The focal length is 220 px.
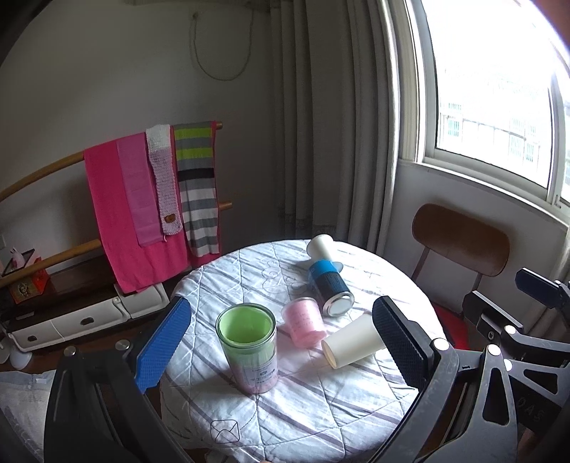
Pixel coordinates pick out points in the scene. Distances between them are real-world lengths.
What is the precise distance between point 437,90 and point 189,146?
1.256 meters

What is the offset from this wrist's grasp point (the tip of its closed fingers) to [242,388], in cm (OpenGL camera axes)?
(-5.4, -18.6, -12.4)

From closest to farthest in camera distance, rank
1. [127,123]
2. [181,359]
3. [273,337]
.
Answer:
1. [273,337]
2. [181,359]
3. [127,123]

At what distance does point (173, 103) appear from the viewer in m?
1.065

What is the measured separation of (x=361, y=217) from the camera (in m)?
0.984

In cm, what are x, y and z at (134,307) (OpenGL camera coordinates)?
(-85.8, -42.9, -103.9)

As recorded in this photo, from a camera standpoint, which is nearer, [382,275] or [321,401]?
[321,401]

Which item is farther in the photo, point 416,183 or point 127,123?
point 127,123

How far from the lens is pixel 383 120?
72.7 centimetres

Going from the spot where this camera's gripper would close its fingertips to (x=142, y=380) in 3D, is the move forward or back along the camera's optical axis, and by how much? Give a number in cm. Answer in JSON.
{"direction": "back", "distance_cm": 7.5}

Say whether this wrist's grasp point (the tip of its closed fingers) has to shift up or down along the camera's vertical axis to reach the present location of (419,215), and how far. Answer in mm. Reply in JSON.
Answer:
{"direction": "up", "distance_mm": 112}

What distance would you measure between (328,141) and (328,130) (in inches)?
2.35

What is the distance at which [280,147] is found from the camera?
53.87 inches

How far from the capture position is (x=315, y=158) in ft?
3.797

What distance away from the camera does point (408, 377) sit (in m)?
0.062

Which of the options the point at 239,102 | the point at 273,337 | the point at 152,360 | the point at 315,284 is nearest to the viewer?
the point at 152,360

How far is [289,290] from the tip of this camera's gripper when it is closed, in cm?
33.9

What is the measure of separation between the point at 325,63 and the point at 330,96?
0.648ft

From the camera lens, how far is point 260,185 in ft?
5.172

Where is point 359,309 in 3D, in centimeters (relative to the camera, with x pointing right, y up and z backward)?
(15.6, -14.8, -39.5)

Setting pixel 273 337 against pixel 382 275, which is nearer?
pixel 273 337

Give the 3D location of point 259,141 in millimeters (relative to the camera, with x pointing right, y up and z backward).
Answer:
(-144, 668, -1467)

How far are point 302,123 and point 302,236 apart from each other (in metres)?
0.719

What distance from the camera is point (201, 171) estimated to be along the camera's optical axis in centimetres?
105.9

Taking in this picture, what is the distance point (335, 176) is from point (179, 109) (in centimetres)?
103.8

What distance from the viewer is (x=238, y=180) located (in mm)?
1478

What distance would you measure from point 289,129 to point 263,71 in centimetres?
60.5
